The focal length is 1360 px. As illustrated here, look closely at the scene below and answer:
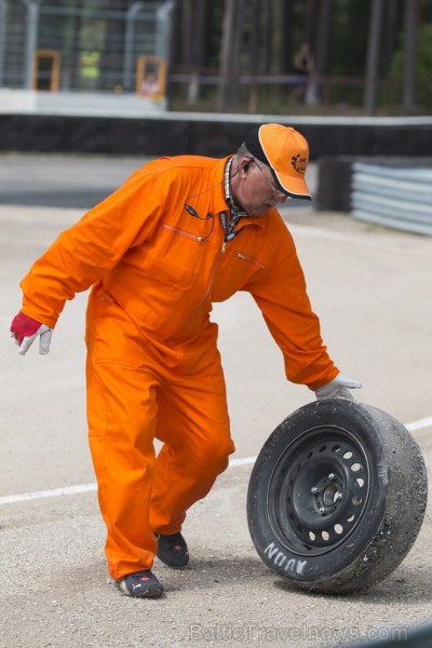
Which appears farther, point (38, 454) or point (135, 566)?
point (38, 454)

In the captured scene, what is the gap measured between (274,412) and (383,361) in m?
1.78

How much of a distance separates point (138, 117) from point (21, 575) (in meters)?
21.4

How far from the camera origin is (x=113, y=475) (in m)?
5.06

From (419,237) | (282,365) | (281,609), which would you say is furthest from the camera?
(419,237)

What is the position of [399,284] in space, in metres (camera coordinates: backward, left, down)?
(-13.21, -1.78, -0.38)

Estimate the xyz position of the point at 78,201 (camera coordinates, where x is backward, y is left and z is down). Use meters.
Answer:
(-19.95, 2.02, -1.80)

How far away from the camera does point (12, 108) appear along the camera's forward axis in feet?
116

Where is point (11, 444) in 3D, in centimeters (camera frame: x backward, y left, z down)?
(-739, 111, 66)

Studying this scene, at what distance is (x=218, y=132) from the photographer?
25.7m

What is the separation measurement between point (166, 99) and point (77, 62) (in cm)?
278

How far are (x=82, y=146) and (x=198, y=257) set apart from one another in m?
21.6

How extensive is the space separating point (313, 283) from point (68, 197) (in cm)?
829

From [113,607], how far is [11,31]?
32.1 meters

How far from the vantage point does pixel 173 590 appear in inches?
209

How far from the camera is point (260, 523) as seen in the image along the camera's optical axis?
5.58 meters

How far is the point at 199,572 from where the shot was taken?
18.2ft

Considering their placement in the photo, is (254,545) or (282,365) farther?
(282,365)

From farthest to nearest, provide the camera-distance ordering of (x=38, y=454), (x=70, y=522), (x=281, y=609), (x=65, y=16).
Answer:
(x=65, y=16) → (x=38, y=454) → (x=70, y=522) → (x=281, y=609)

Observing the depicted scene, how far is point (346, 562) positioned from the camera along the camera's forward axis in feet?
16.5

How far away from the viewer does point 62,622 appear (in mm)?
4801

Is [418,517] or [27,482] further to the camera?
[27,482]

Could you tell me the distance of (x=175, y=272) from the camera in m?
5.14
